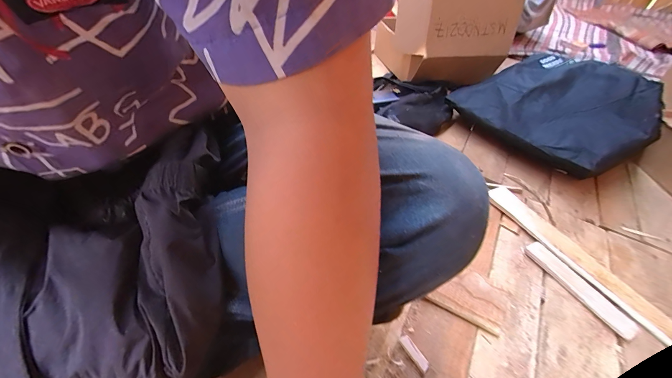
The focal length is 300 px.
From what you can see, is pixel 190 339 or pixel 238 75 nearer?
pixel 238 75

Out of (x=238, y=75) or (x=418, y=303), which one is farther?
(x=418, y=303)

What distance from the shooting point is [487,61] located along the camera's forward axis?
73.0cm

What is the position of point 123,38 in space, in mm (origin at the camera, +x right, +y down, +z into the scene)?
(-105, -75, 147)

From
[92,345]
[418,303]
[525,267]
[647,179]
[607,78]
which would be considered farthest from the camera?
[647,179]

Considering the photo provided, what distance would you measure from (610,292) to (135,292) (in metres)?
0.575

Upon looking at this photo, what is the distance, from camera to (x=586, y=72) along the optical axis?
1.869ft

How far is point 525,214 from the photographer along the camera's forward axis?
1.668 feet

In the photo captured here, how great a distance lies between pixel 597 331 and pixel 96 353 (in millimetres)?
544

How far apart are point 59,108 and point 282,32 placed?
0.457 ft

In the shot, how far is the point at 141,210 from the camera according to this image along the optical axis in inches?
8.45

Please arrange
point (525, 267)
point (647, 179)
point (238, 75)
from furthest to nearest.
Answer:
point (647, 179), point (525, 267), point (238, 75)

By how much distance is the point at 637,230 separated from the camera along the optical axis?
1.681 ft

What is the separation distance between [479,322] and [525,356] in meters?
0.061

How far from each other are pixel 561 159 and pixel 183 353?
643 mm

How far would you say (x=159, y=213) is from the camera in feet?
0.654

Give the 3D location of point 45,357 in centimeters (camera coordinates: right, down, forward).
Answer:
(-19.2, 11.1, 19.5)

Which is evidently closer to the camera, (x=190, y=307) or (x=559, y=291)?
(x=190, y=307)

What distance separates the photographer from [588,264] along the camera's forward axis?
1.461 feet

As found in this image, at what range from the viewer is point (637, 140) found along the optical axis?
1.679 ft

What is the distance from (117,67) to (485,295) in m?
0.453

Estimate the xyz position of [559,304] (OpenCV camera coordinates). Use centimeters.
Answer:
(31.1, 16.1, 41.1)

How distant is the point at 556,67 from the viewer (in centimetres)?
63.5
